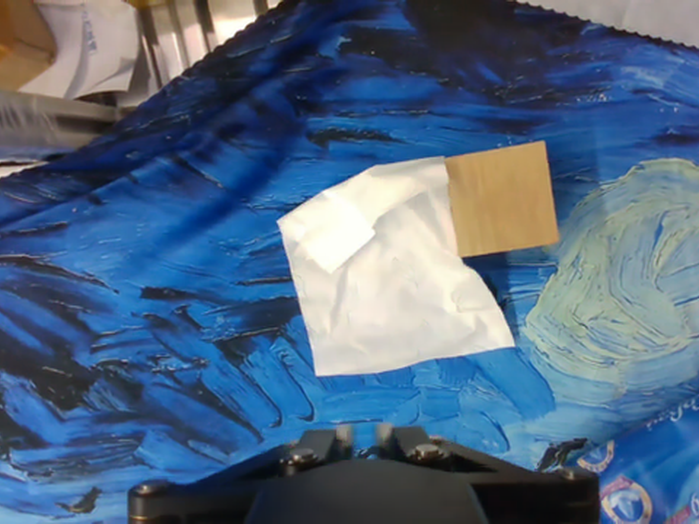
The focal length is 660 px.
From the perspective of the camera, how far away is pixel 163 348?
477 mm

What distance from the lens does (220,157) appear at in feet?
1.48

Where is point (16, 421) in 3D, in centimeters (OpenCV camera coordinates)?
(-24.6, 11.8, 50.1)

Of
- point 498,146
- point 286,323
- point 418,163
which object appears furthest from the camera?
point 286,323

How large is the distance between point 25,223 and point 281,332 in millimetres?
195

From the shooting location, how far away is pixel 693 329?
42.8 centimetres

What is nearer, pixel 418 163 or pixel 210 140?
pixel 418 163

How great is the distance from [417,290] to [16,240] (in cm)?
28.6

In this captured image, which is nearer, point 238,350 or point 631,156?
point 631,156

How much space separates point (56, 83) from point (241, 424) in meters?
0.26

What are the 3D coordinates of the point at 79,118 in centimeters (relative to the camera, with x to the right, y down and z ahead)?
(-15.2, -8.1, 37.9)

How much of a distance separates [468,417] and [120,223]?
27.8 centimetres

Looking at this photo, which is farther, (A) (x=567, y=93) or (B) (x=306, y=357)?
(B) (x=306, y=357)

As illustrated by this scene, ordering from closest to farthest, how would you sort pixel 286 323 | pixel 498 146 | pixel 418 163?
pixel 418 163 < pixel 498 146 < pixel 286 323

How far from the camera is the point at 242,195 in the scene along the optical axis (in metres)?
0.45

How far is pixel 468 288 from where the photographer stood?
0.43 metres

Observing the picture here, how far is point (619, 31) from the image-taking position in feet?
1.34

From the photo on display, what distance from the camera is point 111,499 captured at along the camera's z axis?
499mm

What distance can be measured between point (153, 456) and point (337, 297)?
183 millimetres

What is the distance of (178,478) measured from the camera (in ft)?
1.61

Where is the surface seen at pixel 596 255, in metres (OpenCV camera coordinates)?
(0.163, -0.004, 0.428)

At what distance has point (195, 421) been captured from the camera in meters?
0.48

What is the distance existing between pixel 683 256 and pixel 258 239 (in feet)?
0.93
